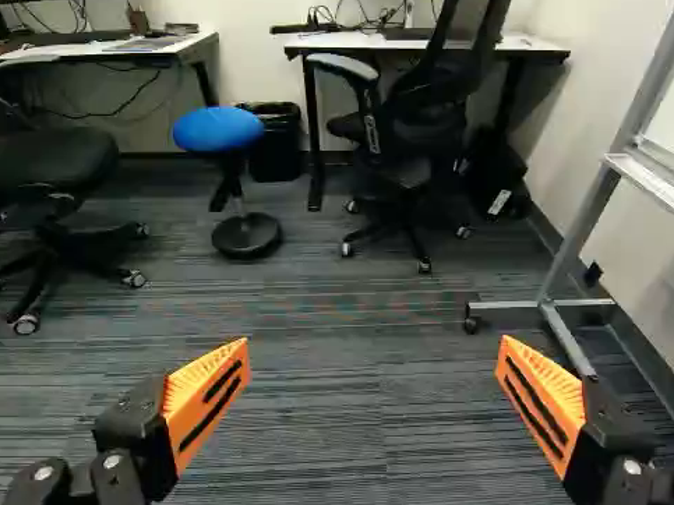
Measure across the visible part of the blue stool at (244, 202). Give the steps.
Real size: about 61.2 cm
Endpoints: (209, 108), (264, 254)
Apparent size = sqrt((264 - 209)^2 + (254 - 108)^2) = 156 px
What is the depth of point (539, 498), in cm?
83.6
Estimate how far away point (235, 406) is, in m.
1.012
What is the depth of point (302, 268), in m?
1.503
